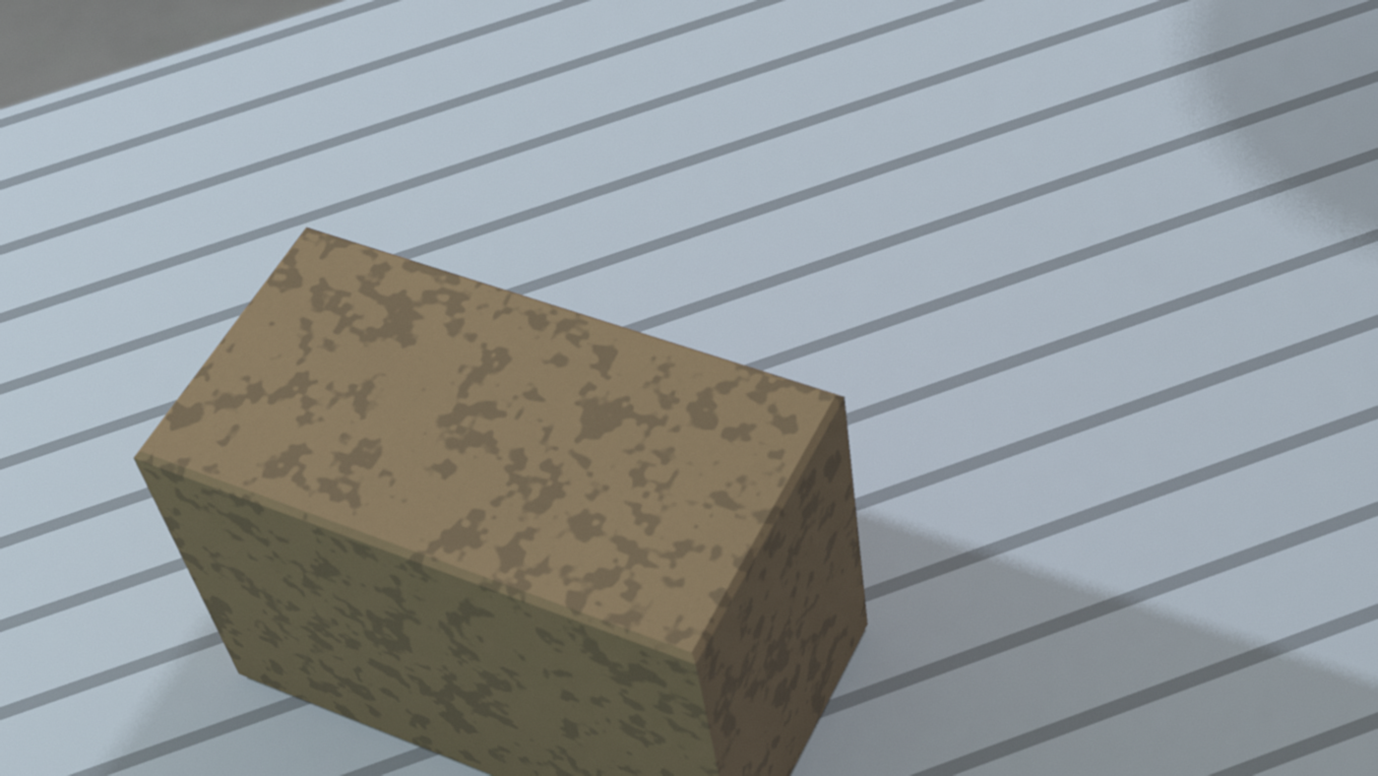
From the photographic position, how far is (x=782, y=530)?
0.918 ft

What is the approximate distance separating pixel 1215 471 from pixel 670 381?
8.8 cm

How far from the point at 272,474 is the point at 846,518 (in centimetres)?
7.1

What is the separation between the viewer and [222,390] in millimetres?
297

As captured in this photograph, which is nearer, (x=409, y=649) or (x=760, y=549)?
(x=760, y=549)

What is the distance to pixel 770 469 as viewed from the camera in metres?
0.28

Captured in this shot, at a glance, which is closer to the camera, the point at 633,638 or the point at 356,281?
the point at 633,638

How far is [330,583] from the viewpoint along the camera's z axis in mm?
295

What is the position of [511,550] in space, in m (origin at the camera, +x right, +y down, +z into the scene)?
(-0.020, 0.019, 0.277)

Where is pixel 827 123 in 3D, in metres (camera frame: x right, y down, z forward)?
(0.022, -0.042, 0.385)

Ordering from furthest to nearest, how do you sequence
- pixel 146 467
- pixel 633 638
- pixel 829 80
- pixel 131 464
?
pixel 829 80 > pixel 131 464 > pixel 146 467 > pixel 633 638

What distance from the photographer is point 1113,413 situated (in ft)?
1.13

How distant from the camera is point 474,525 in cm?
28.0

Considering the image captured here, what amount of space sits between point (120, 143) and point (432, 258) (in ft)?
0.20

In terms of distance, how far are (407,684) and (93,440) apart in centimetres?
8.1

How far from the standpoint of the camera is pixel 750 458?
11.09 inches

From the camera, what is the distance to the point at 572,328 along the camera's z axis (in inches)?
11.69
